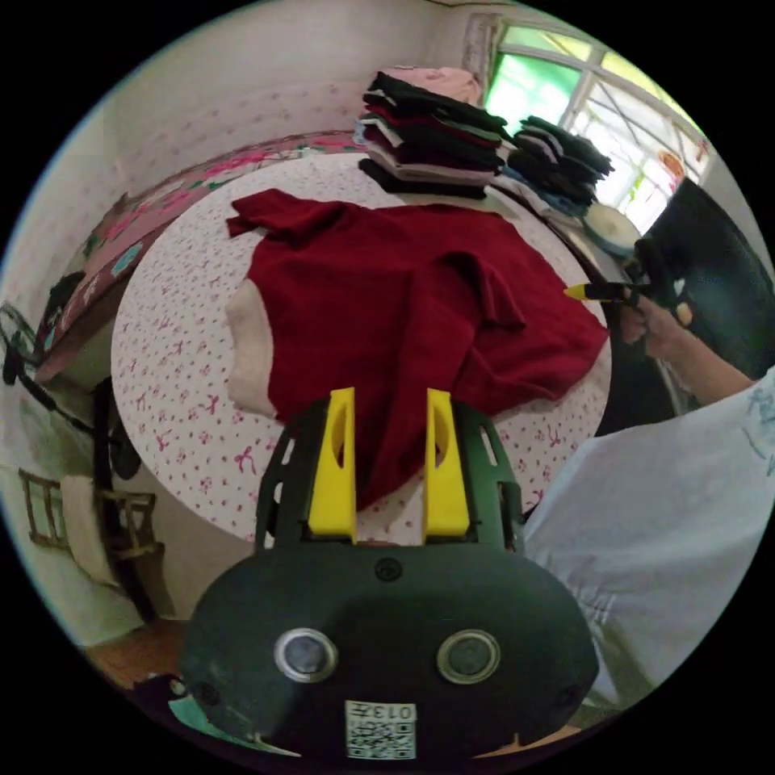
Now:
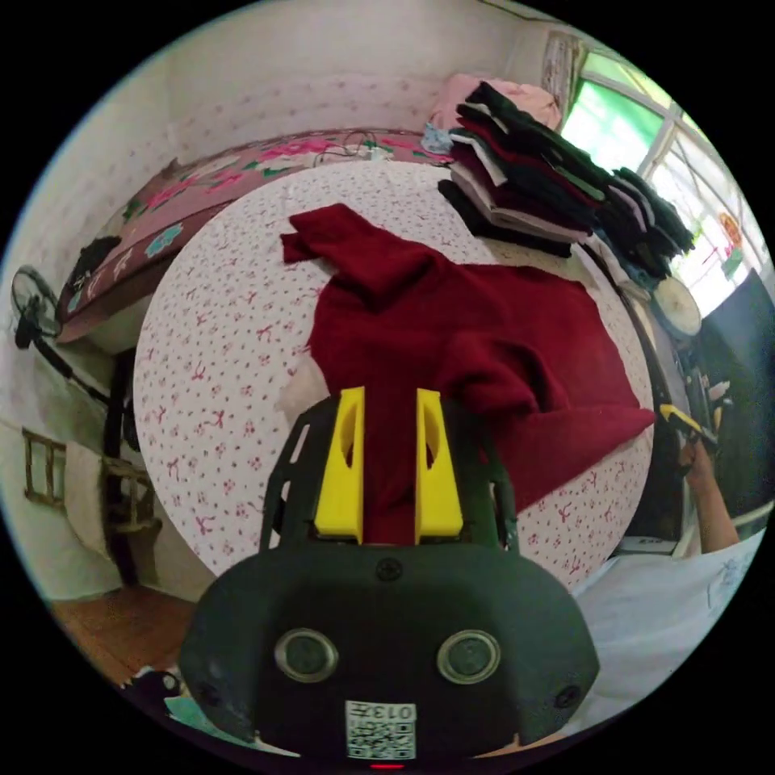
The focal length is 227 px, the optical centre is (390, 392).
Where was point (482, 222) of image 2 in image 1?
[392, 180]
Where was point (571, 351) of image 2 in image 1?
[486, 255]
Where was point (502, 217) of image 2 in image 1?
[408, 172]
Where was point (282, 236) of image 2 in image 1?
[227, 220]
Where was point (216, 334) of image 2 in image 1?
[178, 294]
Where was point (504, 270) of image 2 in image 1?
[414, 208]
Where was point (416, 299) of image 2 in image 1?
[334, 235]
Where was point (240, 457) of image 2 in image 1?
[194, 368]
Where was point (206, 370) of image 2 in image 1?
[170, 318]
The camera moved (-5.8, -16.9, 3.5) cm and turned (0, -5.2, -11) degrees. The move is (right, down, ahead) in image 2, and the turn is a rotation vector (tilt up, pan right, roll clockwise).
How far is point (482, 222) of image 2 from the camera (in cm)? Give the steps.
Same point in image 1: (392, 180)
Lens distortion: too large to triangulate
Depth ≈ 42.7 cm
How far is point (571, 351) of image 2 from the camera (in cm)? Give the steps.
Same point in image 1: (486, 255)
Lens distortion: too large to triangulate
Depth ≈ 36.0 cm
